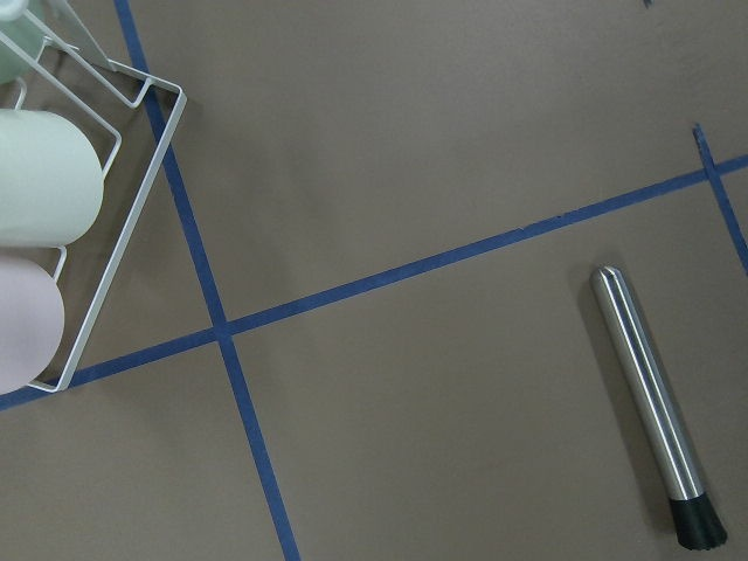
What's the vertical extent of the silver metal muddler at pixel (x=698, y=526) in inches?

~0.9 in

